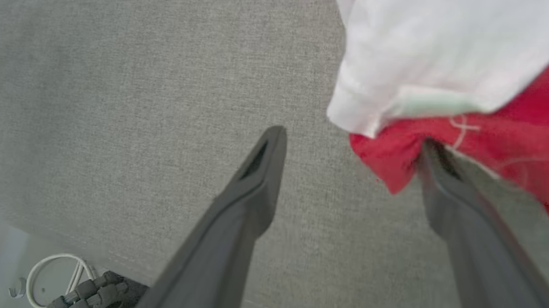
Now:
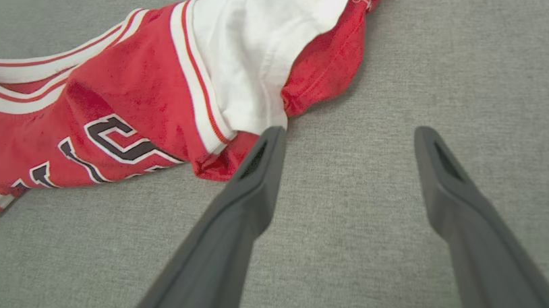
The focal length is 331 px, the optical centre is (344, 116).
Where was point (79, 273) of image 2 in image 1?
[196, 103]
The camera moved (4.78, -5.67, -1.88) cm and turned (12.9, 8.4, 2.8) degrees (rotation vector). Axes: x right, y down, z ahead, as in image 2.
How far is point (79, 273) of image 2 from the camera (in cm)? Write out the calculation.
Match in image 1: (196, 103)
Lens distortion: too large to triangulate
Depth by eye ≈ 19.4 cm
